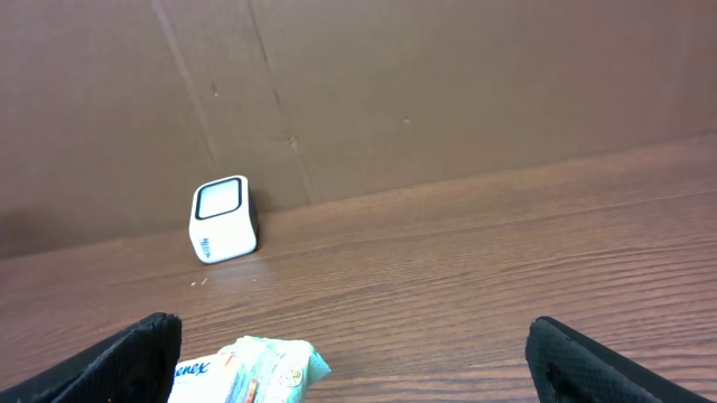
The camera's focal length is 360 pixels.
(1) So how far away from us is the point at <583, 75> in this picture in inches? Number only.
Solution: 20.8
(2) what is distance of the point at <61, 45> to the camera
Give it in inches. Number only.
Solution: 22.6
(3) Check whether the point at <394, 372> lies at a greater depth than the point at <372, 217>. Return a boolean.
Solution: False
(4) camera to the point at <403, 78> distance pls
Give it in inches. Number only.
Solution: 21.8
